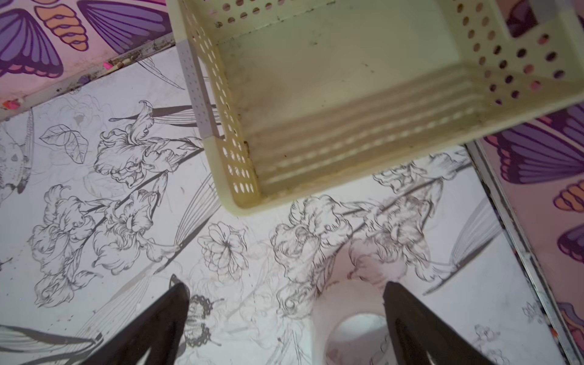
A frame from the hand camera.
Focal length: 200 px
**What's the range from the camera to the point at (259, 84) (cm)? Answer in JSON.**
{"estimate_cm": 25}

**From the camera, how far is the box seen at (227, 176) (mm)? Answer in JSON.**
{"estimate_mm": 162}

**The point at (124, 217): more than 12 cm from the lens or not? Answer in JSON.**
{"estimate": true}

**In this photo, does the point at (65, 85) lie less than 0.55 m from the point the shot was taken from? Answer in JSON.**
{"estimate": true}

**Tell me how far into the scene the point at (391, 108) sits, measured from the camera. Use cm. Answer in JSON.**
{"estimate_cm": 24}

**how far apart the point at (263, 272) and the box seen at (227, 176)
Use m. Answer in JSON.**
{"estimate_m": 0.12}

